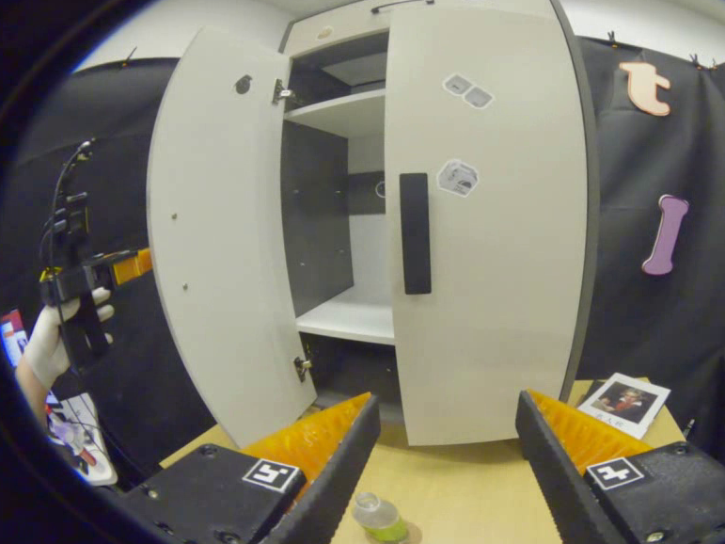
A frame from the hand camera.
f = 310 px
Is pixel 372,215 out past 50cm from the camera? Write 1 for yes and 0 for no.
1

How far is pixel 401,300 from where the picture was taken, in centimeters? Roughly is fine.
~37cm

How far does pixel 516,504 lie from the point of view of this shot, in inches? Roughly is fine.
~13in

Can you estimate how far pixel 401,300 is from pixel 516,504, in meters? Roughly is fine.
~0.47m

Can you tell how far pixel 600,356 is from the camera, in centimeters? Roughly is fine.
~73cm

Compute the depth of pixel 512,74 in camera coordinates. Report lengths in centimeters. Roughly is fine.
~27cm

